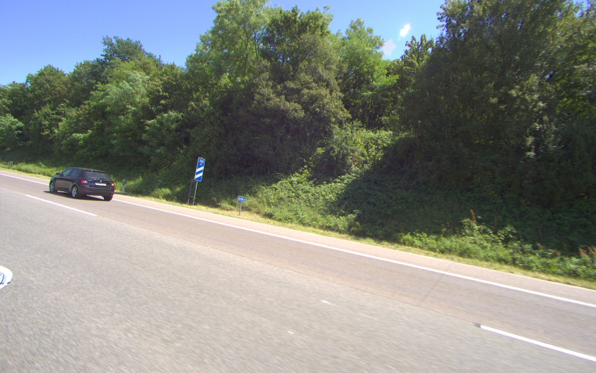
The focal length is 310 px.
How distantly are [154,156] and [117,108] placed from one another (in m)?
5.41

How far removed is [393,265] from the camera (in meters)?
8.29

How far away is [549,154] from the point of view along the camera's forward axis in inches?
521

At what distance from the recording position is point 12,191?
1416cm

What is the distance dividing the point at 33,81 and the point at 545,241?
66.4m

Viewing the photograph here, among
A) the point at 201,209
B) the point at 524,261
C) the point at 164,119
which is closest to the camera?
the point at 524,261

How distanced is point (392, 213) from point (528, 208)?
231 inches

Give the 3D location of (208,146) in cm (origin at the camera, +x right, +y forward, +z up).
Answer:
(-864, 2897, 440)

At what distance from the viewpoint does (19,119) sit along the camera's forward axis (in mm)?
53658

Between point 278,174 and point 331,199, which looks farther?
point 278,174

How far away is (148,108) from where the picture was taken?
96.0ft

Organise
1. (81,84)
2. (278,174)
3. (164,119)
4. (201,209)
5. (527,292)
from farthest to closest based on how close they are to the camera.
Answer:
(81,84) > (164,119) > (278,174) > (201,209) > (527,292)

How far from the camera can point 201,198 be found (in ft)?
72.6

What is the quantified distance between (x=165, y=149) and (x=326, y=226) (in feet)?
64.5

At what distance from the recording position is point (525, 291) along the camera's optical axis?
724cm

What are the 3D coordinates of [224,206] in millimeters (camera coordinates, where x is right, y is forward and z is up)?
(-4856, 19867, -703)

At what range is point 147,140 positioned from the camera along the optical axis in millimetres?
27680

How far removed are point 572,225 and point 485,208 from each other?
319 centimetres

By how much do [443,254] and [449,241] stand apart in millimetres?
947

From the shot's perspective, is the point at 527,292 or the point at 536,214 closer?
the point at 527,292

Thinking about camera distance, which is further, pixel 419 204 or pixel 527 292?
pixel 419 204

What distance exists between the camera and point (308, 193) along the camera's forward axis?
64.4ft

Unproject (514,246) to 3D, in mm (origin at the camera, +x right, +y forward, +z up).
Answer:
(8475, 12068, -1948)
